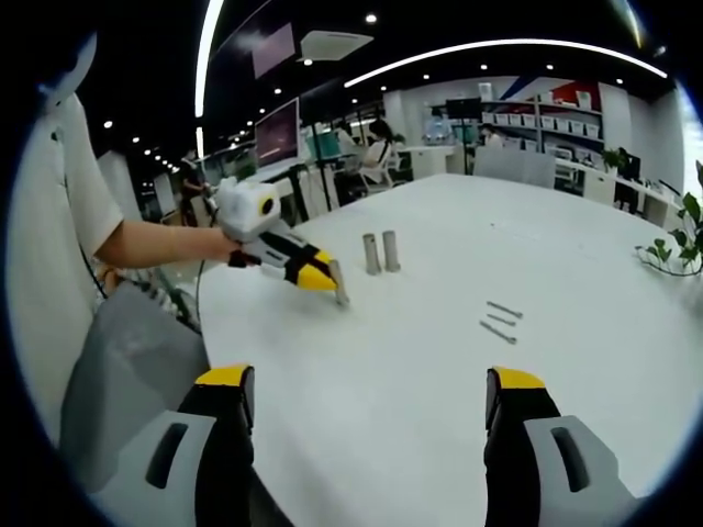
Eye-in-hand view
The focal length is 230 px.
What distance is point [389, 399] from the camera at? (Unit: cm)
Point [389, 399] sits about 18.9 centimetres away.
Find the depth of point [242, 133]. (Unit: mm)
4114 millimetres or so.
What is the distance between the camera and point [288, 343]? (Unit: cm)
Its depth is about 27.2 centimetres.
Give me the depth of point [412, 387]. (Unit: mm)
Roughly 196 millimetres.
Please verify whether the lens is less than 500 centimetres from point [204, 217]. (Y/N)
Y.
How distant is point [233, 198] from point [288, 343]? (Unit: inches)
About 7.6 inches, straight-line.
